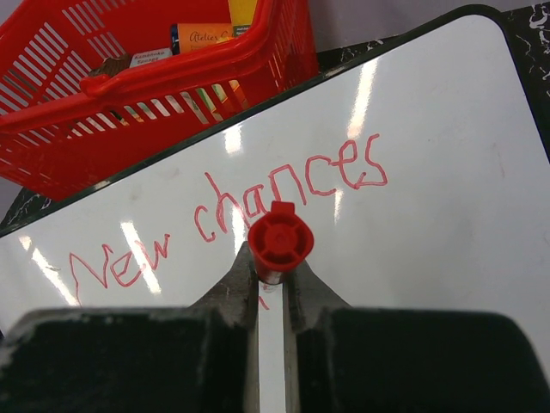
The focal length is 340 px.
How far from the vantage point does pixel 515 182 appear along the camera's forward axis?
209 millimetres

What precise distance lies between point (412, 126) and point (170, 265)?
19.0cm

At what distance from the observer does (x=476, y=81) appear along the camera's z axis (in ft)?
0.678

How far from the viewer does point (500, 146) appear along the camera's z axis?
8.22 inches

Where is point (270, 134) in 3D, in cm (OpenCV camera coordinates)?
(-0.5, -5.0, 22.4)

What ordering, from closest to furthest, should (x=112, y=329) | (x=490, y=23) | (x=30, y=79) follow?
(x=112, y=329)
(x=490, y=23)
(x=30, y=79)

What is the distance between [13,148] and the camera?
0.368m

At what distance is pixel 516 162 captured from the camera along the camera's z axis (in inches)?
8.20

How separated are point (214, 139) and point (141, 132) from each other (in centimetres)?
14.0

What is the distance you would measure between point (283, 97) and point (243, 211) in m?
0.080

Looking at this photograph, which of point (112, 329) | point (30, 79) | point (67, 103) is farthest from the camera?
point (30, 79)

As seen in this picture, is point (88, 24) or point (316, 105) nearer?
point (316, 105)

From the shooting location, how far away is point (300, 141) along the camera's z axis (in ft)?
0.731

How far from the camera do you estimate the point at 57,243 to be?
0.249 m

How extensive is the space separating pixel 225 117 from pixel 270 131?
9.0 cm

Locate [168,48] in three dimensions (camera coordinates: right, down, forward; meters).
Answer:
(-0.174, -0.257, 0.531)

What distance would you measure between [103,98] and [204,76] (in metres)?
0.092

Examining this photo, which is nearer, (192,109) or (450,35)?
(450,35)

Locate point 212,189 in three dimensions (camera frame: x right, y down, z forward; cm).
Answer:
(-4.5, -1.4, 23.2)

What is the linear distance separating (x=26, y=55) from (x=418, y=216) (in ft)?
1.932

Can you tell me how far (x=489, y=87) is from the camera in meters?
0.206

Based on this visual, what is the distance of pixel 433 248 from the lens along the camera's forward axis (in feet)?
0.720

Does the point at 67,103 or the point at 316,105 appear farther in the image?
the point at 67,103
